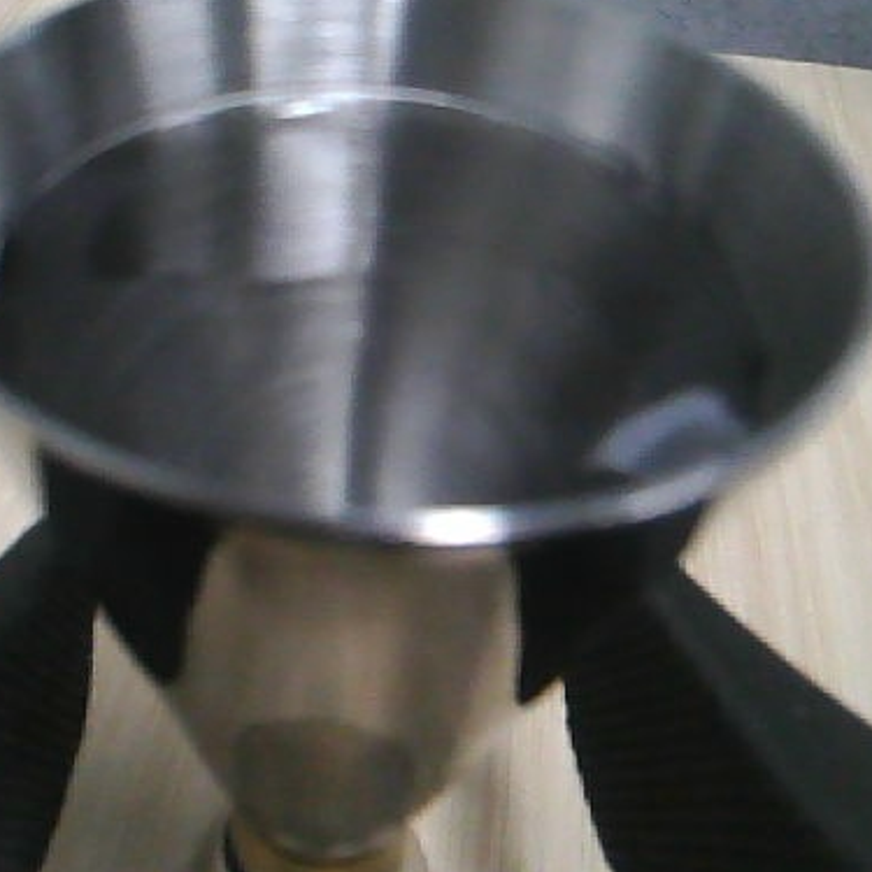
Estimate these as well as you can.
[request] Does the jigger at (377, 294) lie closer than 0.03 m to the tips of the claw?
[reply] no
